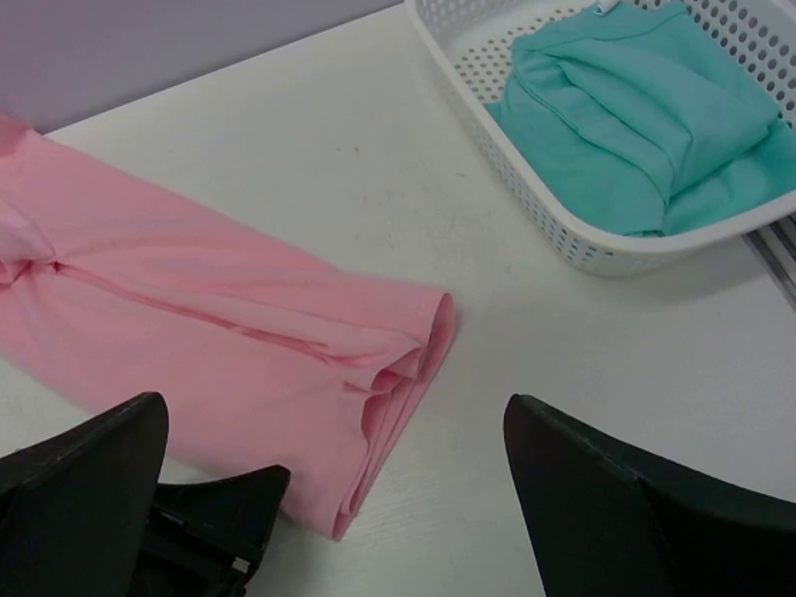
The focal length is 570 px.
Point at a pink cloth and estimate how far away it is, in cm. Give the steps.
Pixel: (103, 281)
Endpoints: (104, 408), (208, 211)
Span in the image = √((208 − 104)² + (408 − 211)²) = 223 px
Physical span ≈ 20.6 cm
Depth = focal length × physical span / span in the image = 570 × 20.6 / 223 = 52.7 cm
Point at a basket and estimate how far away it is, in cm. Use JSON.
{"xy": [467, 23], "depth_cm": 55.5}
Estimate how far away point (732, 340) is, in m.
0.41
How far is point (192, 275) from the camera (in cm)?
52.1
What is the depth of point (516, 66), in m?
0.52
